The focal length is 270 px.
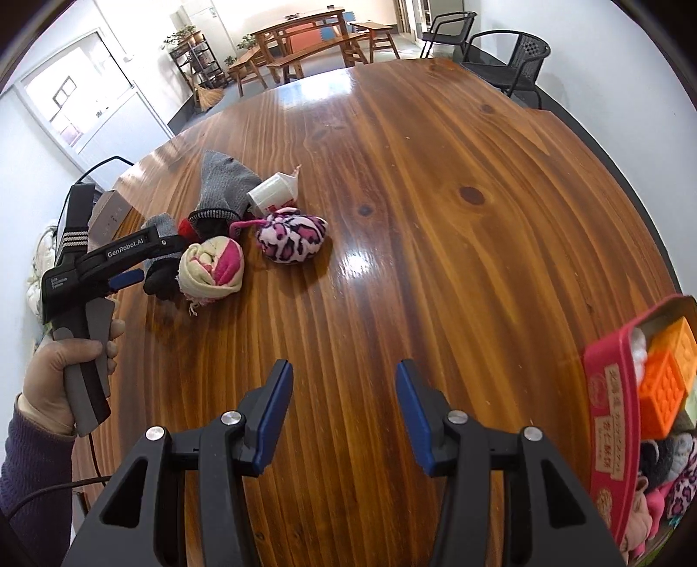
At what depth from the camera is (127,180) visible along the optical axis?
0.48 meters

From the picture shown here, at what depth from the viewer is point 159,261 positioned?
0.24 metres

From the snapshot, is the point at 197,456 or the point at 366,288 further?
the point at 366,288

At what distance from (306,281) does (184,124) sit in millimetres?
3503

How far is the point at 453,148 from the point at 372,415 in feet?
1.00

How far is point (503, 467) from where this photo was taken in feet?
0.20

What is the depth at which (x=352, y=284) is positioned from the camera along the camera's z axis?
224 millimetres

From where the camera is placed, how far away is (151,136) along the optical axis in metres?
1.82

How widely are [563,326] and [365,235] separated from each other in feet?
0.65

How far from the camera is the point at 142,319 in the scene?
263mm

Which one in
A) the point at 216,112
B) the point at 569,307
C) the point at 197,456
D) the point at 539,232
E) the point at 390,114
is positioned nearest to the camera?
the point at 197,456

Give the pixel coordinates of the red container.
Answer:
(610, 419)

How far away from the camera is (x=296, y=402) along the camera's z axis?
7.59 inches

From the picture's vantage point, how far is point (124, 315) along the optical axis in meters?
0.28

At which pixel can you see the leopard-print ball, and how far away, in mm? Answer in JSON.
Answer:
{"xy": [292, 238], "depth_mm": 208}

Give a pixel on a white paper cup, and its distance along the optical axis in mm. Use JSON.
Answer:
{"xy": [275, 196], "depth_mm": 246}

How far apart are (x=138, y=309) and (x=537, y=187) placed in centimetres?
50.6

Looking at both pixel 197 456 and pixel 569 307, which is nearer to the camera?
pixel 197 456

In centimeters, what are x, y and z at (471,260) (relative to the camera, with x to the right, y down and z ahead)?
(10.9, -3.3, 21.0)

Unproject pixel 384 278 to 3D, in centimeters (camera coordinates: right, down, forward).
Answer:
(3.4, -1.6, 21.9)
